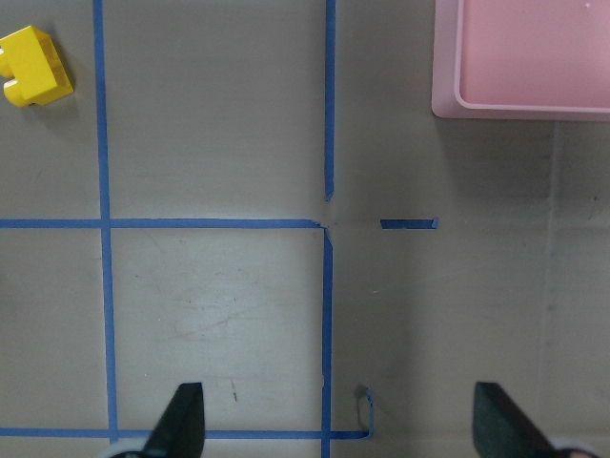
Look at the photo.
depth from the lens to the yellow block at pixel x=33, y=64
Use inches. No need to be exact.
roughly 17 in
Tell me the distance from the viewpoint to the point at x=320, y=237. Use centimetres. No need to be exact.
roughly 48 cm
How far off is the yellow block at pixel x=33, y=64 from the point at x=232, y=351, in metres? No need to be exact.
roughly 0.35 m
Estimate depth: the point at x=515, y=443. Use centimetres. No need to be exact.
roughly 12 cm
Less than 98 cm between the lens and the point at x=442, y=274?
yes
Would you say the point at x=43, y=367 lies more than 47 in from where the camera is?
no
